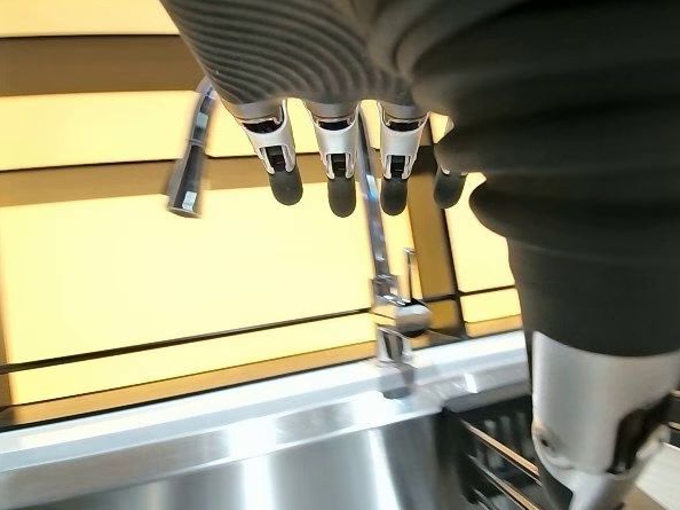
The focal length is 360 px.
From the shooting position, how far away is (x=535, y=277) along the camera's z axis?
2.57 inches

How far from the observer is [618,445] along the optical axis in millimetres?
67

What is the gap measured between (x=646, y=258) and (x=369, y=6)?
0.056 metres

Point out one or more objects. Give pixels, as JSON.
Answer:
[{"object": "black rack", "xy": [499, 462]}]

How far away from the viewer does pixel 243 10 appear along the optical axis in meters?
0.068

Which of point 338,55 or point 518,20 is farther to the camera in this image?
point 338,55

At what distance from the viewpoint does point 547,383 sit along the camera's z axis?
72 mm

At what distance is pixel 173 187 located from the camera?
1.505 ft

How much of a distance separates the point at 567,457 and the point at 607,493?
0.012 meters

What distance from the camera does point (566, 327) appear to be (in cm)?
6.4

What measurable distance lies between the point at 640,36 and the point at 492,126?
0.020 meters

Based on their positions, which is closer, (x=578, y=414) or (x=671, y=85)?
(x=671, y=85)

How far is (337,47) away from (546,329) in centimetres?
6.8

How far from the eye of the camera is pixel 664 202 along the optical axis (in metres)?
0.048

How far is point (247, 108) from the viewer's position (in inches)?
4.06

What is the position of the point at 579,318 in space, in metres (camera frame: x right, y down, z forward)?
(0.042, 0.011, 0.061)

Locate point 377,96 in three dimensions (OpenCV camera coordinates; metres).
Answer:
(0.009, -0.037, 0.088)

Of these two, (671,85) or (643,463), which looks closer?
(671,85)
